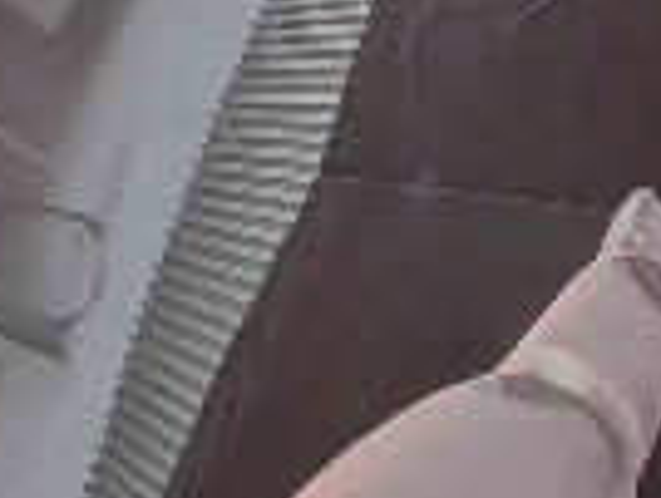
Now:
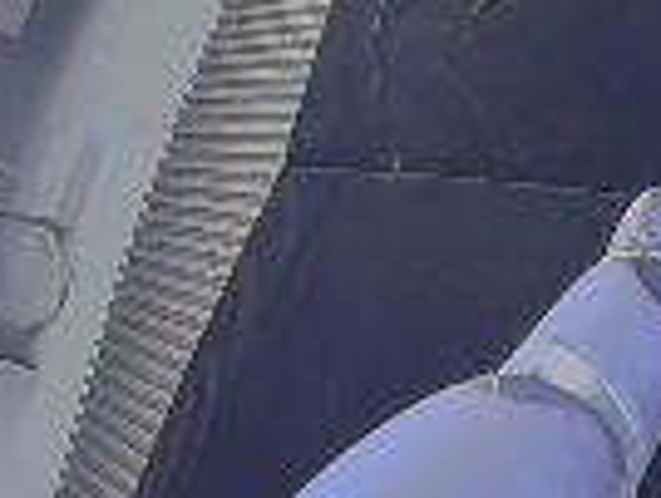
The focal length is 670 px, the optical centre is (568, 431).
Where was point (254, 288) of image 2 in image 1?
[286, 294]
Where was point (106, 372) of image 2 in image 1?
[137, 368]
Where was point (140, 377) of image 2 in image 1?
[173, 376]
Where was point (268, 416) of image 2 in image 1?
[298, 423]
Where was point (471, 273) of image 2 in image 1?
[501, 291]
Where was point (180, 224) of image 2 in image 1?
[213, 225]
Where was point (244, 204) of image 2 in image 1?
[277, 209]
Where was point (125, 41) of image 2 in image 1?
[164, 42]
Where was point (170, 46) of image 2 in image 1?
[207, 48]
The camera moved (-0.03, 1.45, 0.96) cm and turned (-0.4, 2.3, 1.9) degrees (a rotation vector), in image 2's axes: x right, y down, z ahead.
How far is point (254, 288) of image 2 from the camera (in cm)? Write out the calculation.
Match in image 1: (286, 294)
Lens distortion: too large to triangulate
Estimated depth ≈ 101.6 cm
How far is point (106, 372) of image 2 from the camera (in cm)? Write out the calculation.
Match in image 1: (137, 368)
Lens distortion: too large to triangulate
Estimated depth ≈ 121.0 cm
